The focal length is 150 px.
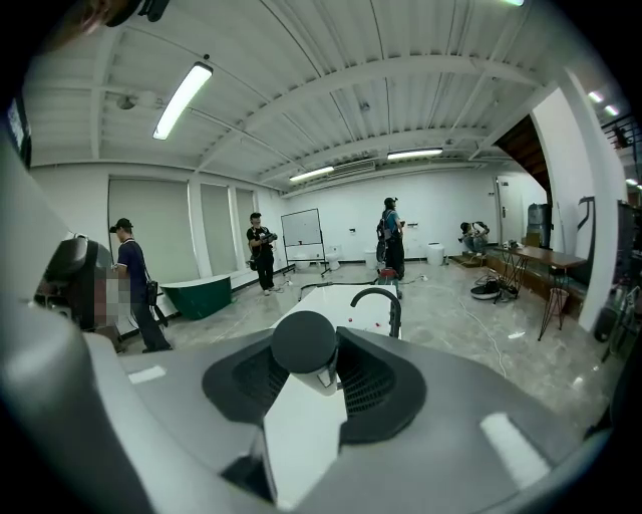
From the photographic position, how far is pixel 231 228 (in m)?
3.605

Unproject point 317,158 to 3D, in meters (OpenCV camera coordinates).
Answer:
(-0.025, -2.228, 3.196)

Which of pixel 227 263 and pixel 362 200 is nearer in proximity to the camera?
pixel 227 263

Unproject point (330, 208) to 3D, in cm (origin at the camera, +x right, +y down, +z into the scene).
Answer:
(39.6, -150.8, 490.1)

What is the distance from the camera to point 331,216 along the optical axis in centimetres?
493.2

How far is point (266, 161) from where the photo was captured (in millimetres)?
3228

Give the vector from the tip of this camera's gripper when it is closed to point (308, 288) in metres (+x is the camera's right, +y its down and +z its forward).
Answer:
(-0.216, 0.714, 3.181)

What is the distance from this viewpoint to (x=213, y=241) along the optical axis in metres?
3.144

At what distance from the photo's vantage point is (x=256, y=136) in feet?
7.211

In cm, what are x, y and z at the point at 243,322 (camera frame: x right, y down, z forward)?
(-114.4, 104.9, 205.7)

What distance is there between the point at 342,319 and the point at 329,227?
3.951m

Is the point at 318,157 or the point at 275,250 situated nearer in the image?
the point at 318,157

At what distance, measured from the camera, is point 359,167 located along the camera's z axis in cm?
362.7

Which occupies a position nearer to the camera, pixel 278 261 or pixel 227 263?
pixel 227 263

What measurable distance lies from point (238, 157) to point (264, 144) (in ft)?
2.797

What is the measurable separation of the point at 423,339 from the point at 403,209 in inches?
150.81

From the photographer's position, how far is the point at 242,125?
5.732ft

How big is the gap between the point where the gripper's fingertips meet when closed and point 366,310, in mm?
1384

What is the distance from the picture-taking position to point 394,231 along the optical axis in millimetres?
2679

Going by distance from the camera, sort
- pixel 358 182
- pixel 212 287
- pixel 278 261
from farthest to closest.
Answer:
pixel 278 261
pixel 358 182
pixel 212 287

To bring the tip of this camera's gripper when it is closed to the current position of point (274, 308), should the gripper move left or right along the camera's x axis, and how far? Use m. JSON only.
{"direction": "left", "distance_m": 0.753}

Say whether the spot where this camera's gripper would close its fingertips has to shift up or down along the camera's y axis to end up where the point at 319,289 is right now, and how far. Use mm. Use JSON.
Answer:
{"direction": "down", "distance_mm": 315}

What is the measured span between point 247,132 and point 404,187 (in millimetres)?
4163

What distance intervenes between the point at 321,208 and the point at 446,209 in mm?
3896

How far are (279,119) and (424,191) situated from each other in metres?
4.104

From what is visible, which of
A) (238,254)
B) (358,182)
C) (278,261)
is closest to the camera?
(238,254)

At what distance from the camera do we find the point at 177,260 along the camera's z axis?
2406 millimetres
